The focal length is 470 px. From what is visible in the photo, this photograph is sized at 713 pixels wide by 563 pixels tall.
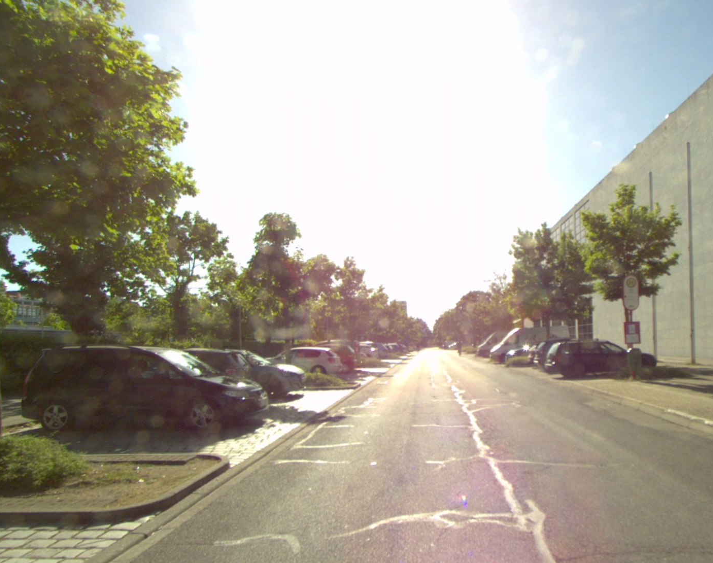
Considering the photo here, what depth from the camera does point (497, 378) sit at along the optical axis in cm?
1934

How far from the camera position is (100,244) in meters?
6.88

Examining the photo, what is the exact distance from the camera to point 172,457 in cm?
746

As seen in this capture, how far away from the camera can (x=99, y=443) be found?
8.79 metres

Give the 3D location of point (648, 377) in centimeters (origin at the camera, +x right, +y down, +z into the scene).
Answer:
(1004, 322, 1444)

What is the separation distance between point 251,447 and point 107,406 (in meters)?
2.97

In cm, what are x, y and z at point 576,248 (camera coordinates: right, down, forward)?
(1343, -202, 2709)

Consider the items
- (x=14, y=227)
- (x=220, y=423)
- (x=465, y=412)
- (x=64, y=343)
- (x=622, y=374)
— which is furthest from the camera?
(x=64, y=343)

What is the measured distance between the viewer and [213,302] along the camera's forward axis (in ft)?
95.7

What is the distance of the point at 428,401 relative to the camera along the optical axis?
1272 cm

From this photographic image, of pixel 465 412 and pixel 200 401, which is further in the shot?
pixel 465 412

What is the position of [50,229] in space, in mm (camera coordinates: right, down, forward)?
(-4374, -684, 7872)

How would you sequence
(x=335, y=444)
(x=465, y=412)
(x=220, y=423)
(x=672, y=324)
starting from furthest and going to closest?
(x=672, y=324), (x=465, y=412), (x=220, y=423), (x=335, y=444)

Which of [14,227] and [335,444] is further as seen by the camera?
[335,444]

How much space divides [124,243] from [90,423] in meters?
3.97

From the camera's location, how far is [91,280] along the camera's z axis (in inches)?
772

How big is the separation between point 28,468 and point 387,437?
4.87 meters

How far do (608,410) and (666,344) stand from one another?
907 inches

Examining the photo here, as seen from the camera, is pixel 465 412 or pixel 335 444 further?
pixel 465 412

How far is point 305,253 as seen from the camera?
53.3ft

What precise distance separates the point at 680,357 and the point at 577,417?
22.9 metres

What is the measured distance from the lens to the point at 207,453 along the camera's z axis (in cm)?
760

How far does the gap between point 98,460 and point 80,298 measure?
14559 millimetres
